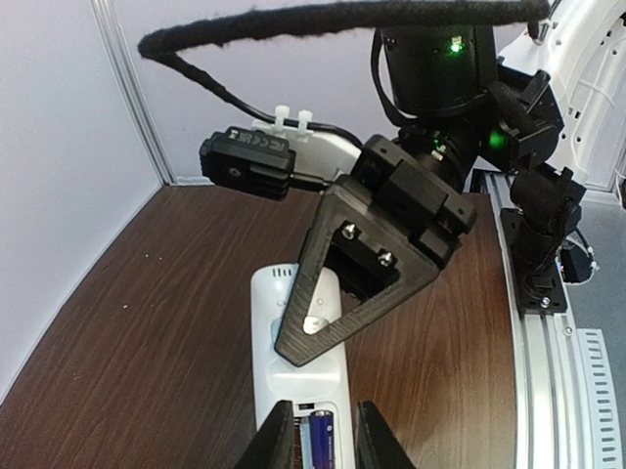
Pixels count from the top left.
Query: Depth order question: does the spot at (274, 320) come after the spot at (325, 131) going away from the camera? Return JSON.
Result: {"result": false}
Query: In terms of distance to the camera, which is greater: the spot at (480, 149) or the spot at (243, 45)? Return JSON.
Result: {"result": "spot at (243, 45)"}
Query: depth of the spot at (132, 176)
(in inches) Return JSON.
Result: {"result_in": 26.0}
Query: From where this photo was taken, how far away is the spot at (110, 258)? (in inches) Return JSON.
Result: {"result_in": 21.5}
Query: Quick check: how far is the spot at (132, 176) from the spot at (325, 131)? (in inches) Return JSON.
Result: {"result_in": 26.0}
